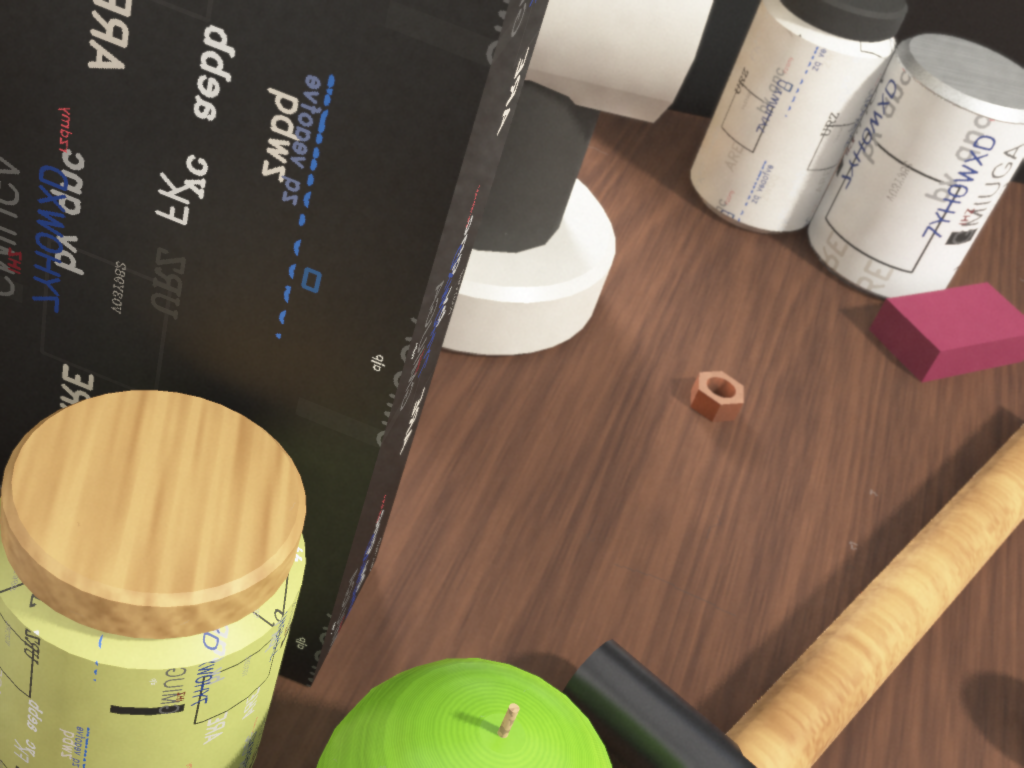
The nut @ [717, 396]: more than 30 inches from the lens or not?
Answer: No.
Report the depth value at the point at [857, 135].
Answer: 25.4 inches.
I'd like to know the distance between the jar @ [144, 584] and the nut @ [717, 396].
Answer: 12.1 inches.
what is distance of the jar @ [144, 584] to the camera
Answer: 11.5 inches.
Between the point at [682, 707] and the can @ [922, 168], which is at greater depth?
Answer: The can @ [922, 168].
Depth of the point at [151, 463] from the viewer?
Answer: 12.5 inches.
